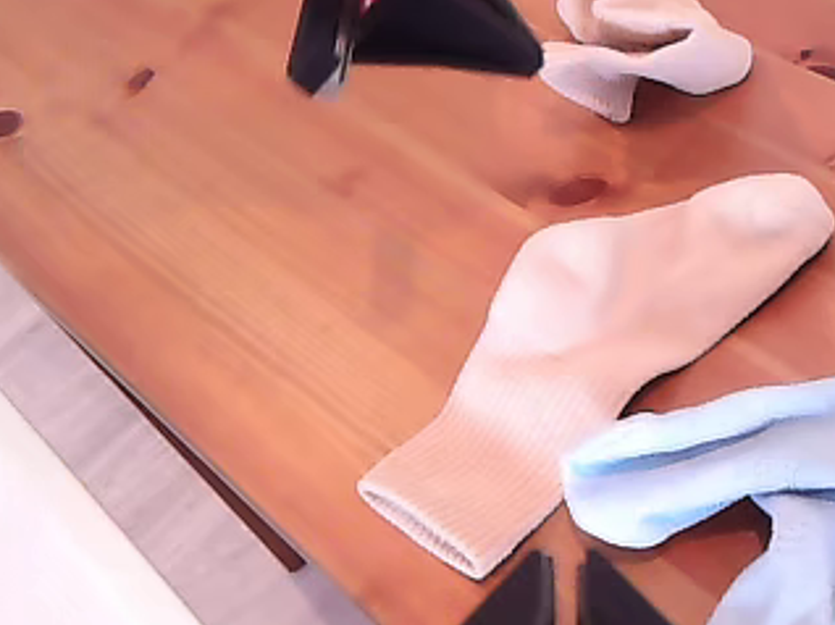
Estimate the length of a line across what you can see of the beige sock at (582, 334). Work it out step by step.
Real size ≈ 20.0 cm
Endpoints: (391, 522), (740, 180)
Apparent size = √((740 − 391)² + (522 − 180)²) = 489 px
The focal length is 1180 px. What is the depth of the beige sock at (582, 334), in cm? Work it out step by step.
Distance from the camera = focal length × real size / apparent size = 1180 × 20.0 / 489 = 48.3 cm
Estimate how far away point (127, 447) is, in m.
1.443
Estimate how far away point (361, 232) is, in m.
0.562
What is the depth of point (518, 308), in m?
0.492
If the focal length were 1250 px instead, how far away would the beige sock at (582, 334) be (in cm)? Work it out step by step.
Distance from the camera = focal length × real size / apparent size = 1250 × 20.0 / 489 = 51.1 cm
